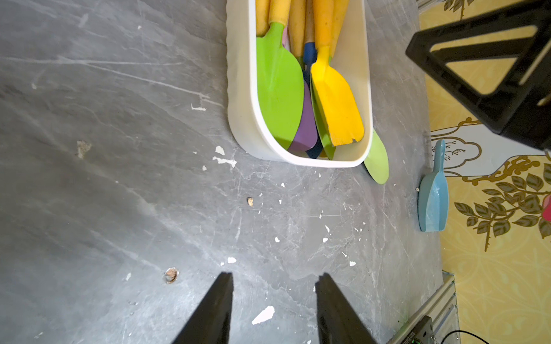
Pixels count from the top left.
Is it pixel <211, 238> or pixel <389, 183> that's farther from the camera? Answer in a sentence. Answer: Pixel <389, 183> lies farther out.
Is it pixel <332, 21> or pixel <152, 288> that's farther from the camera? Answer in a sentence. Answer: Pixel <332, 21> lies farther out.
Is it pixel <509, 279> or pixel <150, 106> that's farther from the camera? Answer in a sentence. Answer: Pixel <509, 279> lies farther out.
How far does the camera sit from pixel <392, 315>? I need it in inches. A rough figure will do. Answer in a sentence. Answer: The camera is 15 inches from pixel <392, 315>.
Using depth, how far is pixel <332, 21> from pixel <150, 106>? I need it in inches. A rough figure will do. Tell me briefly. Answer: About 8 inches.
